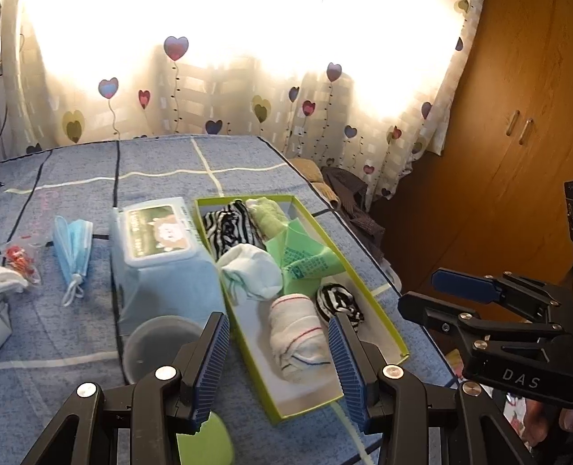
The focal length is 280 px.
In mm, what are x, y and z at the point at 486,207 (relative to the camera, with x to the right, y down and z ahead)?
(678, -97, 755)

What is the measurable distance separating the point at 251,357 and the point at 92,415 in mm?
170

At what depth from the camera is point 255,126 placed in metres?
0.723

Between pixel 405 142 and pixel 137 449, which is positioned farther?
pixel 405 142

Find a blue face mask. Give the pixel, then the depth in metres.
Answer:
(74,247), 0.231 metres

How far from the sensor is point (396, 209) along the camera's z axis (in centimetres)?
106.8

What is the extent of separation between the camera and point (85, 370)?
170 mm

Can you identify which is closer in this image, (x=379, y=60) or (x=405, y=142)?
(x=379, y=60)

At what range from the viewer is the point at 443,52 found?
653mm

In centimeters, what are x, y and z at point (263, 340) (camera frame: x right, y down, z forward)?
(-2.2, 10.4, 25.1)

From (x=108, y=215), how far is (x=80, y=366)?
21.4 cm

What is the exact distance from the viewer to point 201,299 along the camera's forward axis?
8.55 inches

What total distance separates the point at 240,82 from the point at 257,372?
25.39 inches

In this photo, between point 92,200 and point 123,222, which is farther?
point 92,200

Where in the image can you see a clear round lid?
(159, 346)

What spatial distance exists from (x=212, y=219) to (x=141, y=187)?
147 millimetres

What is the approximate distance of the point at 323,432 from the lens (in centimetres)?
19.2

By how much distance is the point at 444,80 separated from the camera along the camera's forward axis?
27.90 inches

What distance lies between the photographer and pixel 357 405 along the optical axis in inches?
2.76
